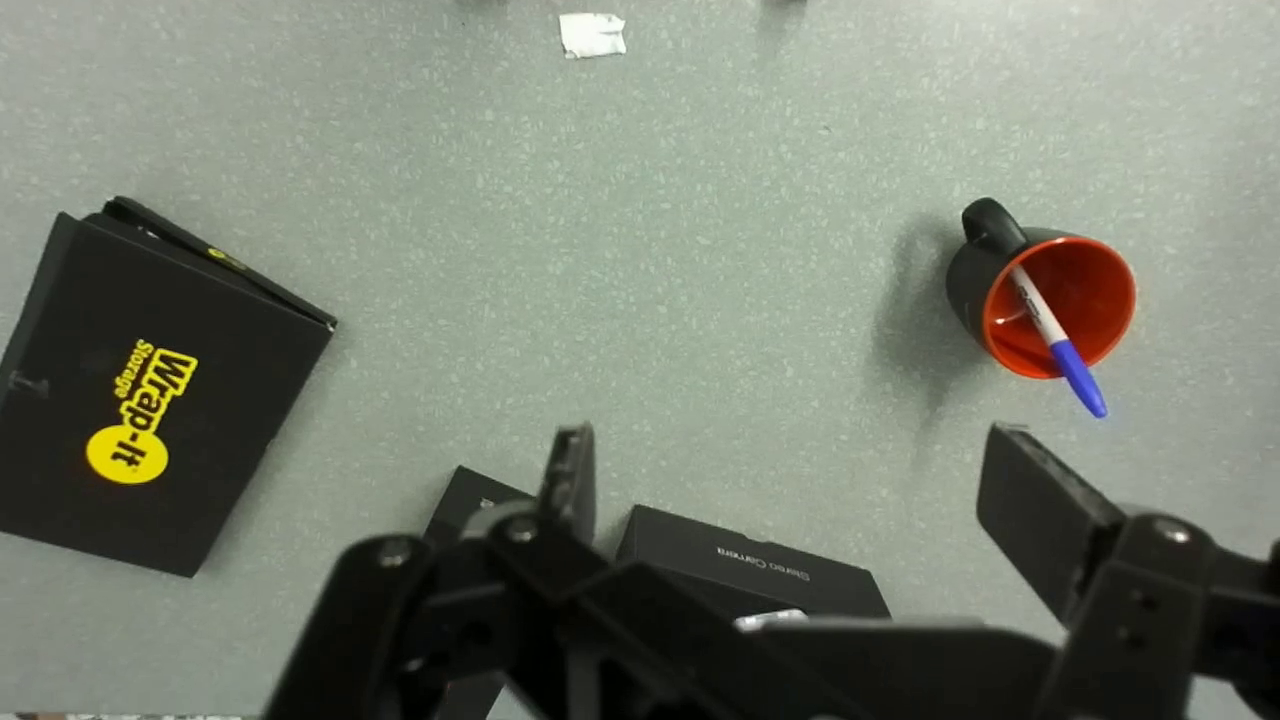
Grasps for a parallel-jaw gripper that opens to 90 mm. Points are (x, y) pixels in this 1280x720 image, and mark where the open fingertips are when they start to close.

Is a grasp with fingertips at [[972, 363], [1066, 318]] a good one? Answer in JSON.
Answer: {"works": true}

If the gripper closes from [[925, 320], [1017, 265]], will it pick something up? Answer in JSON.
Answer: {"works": false, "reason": "slips"}

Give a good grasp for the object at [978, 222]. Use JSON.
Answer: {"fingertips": [[951, 326], [1060, 283]]}

